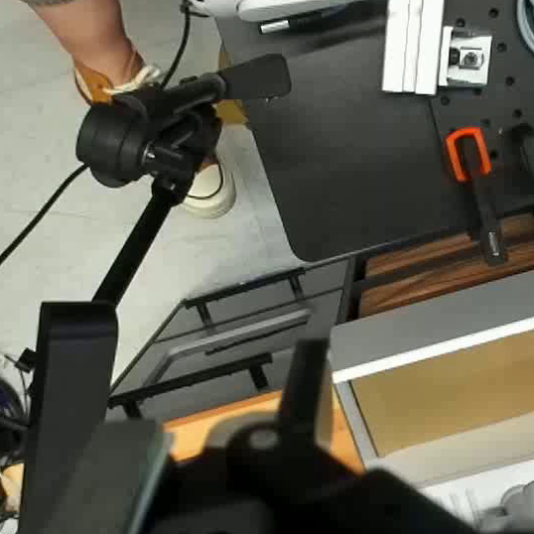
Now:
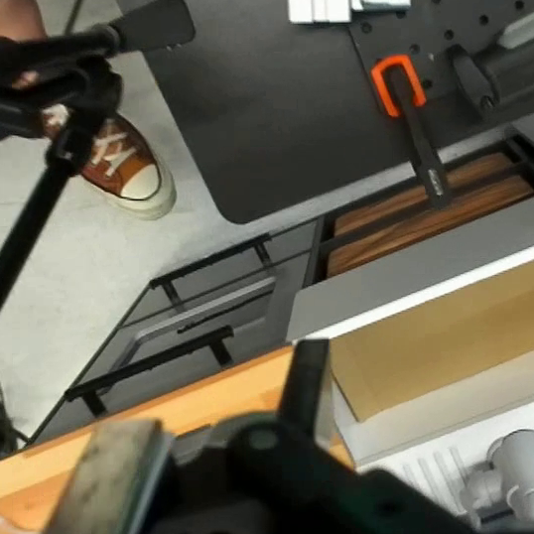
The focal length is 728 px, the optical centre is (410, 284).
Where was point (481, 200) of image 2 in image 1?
[512, 258]
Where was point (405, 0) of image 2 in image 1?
[483, 80]
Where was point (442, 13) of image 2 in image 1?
[513, 94]
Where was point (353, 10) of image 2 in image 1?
[439, 85]
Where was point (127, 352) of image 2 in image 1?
[160, 367]
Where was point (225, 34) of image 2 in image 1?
[319, 93]
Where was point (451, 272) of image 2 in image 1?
[483, 324]
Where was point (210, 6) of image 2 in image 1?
[308, 67]
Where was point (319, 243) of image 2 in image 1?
[351, 282]
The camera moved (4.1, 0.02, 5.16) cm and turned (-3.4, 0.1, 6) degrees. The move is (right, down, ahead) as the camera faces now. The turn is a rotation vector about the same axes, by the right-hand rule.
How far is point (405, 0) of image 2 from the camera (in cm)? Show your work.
In image 1: (483, 80)
Lens distortion: small
Corrected for the turn = (483, 80) rotated by (3.4, -0.1, -6) degrees = (459, 26)
Shift in x = 459 - 405 = 54 px
Pixels from centre = 459 - 410 = 49 px
Depth = (focal length · move right - pixels from centre · move ahead) / shift = (728 · 4.1 - 49 · 5.16) / 54 = (2984.8 - 252.84) / 54 = 2731.96 / 54 = 50.6 cm
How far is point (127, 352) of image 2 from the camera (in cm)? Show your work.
In image 1: (160, 367)
Lens distortion: small
Corrected for the turn = (160, 367) rotated by (3.4, -0.1, -6) degrees = (168, 349)
Shift in x = 168 - 127 = 41 px
Pixels from centre = 168 - 410 = -242 px
Depth = (focal length · move right - pixels from centre · move ahead) / shift = (728 · 4.1 - (-242) · 5.16) / 41 = (2984.8 - (-1248.72)) / 41 = 4233.52 / 41 = 103.3 cm
